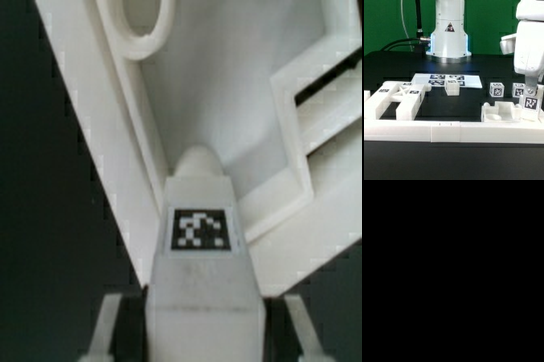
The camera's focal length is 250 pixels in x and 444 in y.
More than 0.35 m between the camera and the framed panel at [243, 113]? True or false? False
Quick one: the point at [110, 57] nearer the lens than the bar at [201, 243]? True or false? False
Which is the closer of the two, the point at [280, 148] or the point at [126, 270]? Tell me briefly. The point at [280, 148] is nearer the lens.
How far back from the lens is the point at [263, 151]? Tell me briefly. The point at [263, 151] sits about 0.151 m away.
How far back from the lens is the point at [285, 215]? Tell me briefly. Roughly 0.128 m from the viewpoint.
What depth does the camera see the point at [202, 41] at? Tell me briefly. Approximately 0.143 m.
Estimate the distance between the camera and the point at [240, 246]. Tell me briefly. About 0.081 m.
